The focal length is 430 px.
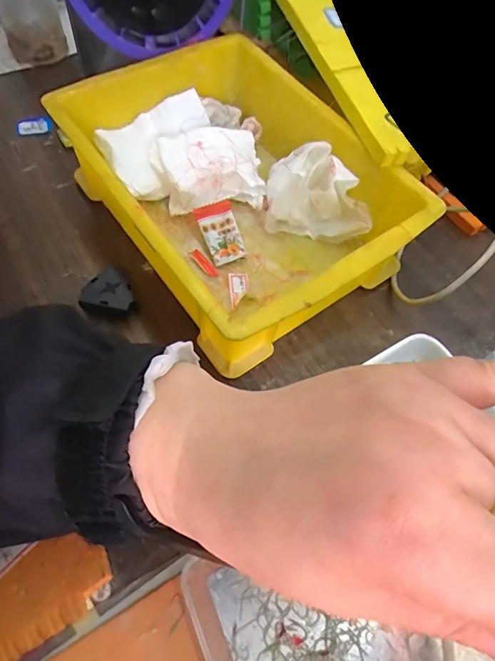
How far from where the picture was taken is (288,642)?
0.723ft

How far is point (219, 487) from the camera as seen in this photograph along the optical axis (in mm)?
134

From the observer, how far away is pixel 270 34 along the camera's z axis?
1.368 feet

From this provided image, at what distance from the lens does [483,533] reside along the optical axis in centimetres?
10.0

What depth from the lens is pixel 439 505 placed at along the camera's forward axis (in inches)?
3.99

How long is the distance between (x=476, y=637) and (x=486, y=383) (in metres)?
0.074

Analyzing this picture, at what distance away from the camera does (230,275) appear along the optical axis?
32.8cm

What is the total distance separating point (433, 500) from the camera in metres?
0.102

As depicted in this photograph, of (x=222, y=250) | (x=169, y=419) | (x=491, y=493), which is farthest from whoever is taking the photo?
(x=222, y=250)

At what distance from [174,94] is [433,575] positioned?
1.252ft

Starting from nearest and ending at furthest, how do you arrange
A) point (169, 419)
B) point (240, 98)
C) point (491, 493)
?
point (491, 493)
point (169, 419)
point (240, 98)

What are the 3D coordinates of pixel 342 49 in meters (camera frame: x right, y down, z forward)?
(0.077, -0.227, 0.345)

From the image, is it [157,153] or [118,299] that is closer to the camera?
[118,299]

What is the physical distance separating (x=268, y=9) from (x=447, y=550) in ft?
1.506

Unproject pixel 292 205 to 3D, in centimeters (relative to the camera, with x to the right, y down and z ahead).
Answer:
(3.5, -9.7, 33.3)

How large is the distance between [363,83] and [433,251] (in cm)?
14.1

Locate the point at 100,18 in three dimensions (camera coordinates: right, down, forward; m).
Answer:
(-0.129, -0.272, 0.372)

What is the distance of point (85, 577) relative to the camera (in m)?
0.223

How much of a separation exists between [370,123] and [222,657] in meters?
0.336

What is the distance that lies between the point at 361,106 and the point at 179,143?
143 mm

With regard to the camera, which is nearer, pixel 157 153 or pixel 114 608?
pixel 114 608

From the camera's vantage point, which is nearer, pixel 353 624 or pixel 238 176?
pixel 353 624

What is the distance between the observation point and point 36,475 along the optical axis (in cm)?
14.9
